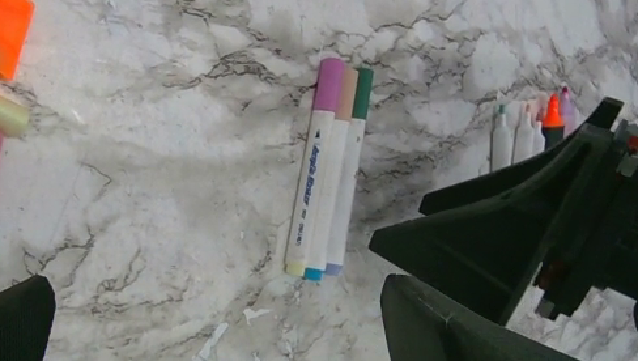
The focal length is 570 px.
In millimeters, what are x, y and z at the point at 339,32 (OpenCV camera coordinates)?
(10, -85, 338)

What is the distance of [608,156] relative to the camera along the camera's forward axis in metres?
0.246

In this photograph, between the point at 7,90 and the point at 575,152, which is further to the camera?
the point at 575,152

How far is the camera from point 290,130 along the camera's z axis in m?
0.315

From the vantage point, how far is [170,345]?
0.266m

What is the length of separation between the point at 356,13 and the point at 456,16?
10.5cm

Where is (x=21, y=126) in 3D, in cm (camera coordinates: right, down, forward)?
(-11.6, -2.1, 20.9)

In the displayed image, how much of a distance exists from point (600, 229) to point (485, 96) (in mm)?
205

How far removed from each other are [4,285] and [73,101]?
8.1 centimetres

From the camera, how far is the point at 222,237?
286mm

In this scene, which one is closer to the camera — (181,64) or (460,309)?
(460,309)

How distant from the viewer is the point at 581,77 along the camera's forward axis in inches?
22.41

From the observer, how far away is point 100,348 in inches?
9.46

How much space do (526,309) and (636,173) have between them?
0.295 meters

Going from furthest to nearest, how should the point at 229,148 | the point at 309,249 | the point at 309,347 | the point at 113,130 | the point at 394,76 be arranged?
1. the point at 394,76
2. the point at 309,347
3. the point at 309,249
4. the point at 229,148
5. the point at 113,130

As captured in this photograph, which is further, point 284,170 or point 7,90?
point 284,170

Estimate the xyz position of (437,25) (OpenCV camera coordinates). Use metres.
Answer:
(0.078, -0.104, 0.405)

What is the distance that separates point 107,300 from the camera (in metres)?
0.242

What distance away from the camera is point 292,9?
0.312 meters

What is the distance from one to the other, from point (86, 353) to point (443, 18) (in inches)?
12.47

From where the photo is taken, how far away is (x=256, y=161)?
11.80 inches

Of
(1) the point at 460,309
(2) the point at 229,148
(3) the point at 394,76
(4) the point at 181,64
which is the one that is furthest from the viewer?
(3) the point at 394,76

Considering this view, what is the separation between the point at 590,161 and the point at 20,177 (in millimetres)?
232
